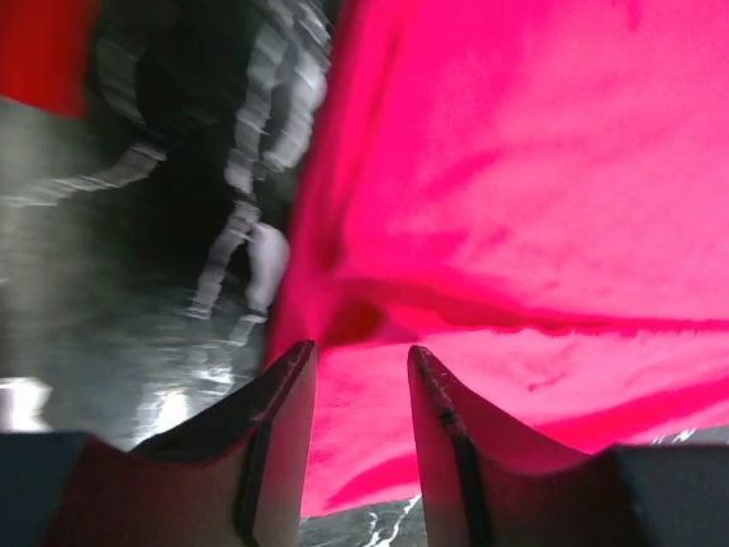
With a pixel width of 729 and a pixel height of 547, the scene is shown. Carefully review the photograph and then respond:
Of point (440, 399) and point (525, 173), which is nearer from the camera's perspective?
point (440, 399)

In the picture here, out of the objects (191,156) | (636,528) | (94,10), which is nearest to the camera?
(636,528)

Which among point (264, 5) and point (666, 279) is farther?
point (666, 279)

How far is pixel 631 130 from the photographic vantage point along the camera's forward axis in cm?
16.5

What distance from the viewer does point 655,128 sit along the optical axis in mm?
170

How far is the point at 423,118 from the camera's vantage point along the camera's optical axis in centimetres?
12.8

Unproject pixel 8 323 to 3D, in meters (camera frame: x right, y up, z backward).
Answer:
(-0.083, -0.012, -0.115)

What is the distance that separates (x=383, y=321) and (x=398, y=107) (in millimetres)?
66

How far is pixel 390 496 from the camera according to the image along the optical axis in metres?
0.213

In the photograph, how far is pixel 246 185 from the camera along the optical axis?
0.122 m

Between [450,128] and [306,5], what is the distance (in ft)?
0.156

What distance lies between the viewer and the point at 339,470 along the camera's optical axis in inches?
7.66

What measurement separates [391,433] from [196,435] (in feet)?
0.429

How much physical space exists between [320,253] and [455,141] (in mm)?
48

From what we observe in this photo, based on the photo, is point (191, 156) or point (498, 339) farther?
point (498, 339)

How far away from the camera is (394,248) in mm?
146

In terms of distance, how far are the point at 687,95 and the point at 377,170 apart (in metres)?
0.120

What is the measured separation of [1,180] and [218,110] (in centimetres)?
4.5

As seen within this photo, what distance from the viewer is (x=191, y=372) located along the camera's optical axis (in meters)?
0.145

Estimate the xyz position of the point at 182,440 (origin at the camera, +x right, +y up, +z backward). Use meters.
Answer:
(-0.027, -0.025, -0.073)

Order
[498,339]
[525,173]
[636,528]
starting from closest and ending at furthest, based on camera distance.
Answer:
[636,528] → [525,173] → [498,339]

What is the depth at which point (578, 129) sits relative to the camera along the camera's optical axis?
15.5cm

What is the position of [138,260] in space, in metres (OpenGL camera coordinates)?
(-0.054, 0.003, -0.120)
